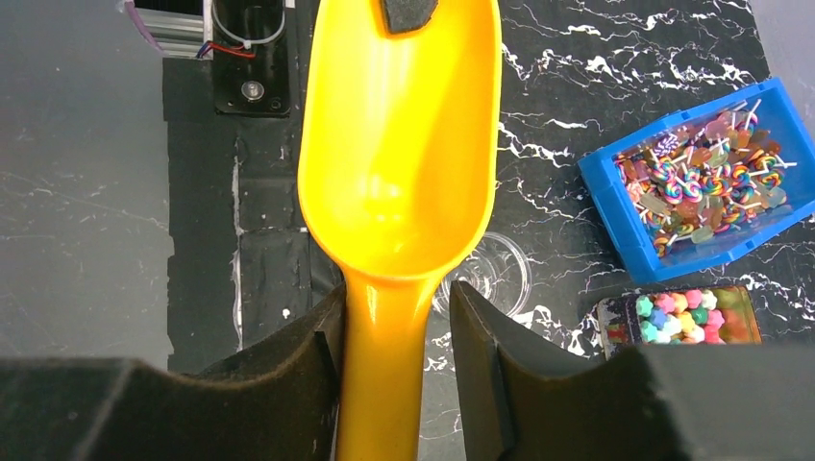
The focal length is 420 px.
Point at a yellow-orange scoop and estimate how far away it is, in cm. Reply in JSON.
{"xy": [397, 172], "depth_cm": 14.2}
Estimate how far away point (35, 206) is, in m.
0.329
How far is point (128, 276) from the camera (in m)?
0.338
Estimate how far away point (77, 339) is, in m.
0.319
